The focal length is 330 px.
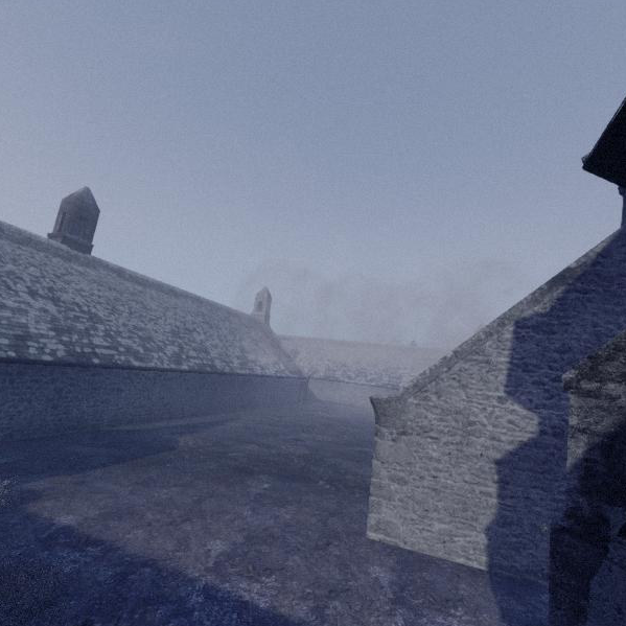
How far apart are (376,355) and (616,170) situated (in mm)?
45388

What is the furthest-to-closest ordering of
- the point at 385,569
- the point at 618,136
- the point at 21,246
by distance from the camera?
the point at 21,246 > the point at 385,569 > the point at 618,136

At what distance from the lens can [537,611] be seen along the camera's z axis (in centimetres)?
616

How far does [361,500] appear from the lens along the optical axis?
10561mm

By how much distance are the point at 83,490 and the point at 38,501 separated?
3.26 feet

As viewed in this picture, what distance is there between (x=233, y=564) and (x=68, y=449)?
351 inches

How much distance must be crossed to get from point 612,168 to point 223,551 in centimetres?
954

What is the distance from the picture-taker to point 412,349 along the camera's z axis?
49310mm

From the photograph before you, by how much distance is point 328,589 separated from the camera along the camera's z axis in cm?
602

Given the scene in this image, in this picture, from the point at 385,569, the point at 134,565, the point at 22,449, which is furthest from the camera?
the point at 22,449

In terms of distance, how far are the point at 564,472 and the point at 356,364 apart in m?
41.1

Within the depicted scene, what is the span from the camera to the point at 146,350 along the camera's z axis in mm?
18270

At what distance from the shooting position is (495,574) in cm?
724

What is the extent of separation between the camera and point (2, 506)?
716cm

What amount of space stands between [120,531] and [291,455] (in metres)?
8.61

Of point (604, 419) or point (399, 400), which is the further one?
point (399, 400)

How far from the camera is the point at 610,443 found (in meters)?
3.96

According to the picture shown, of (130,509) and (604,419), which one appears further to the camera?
(130,509)

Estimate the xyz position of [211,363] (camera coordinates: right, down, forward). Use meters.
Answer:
(-6.97, 3.46, 23.02)

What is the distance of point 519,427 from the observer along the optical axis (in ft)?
25.1

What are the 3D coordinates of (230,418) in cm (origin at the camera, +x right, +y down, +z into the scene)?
(-549, 702, 2231)

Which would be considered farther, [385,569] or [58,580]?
[385,569]

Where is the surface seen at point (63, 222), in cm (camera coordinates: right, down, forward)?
(-1502, -545, 2000)
